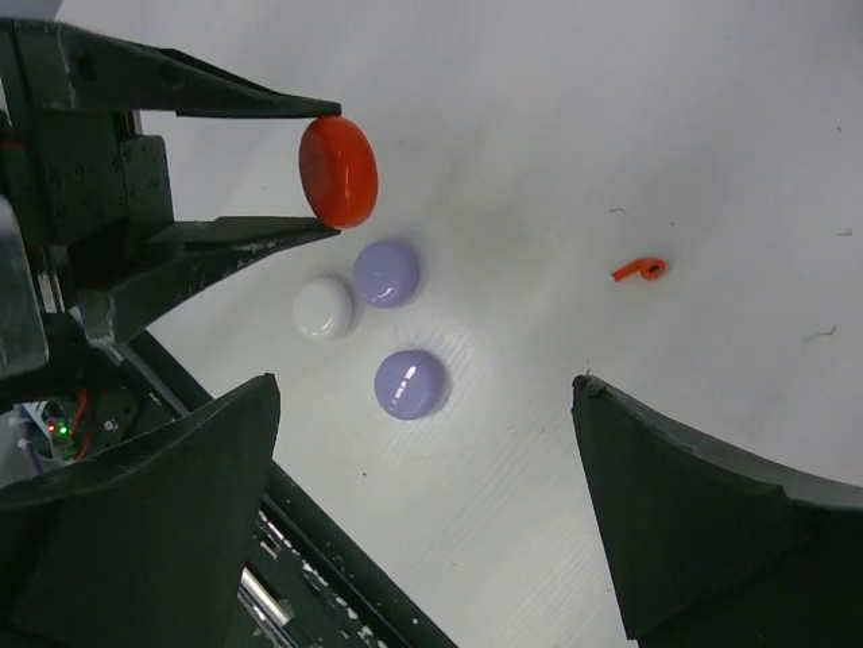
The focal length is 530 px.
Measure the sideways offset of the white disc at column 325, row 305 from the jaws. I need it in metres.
left: 0.079
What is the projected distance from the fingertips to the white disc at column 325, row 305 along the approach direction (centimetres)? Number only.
18.6
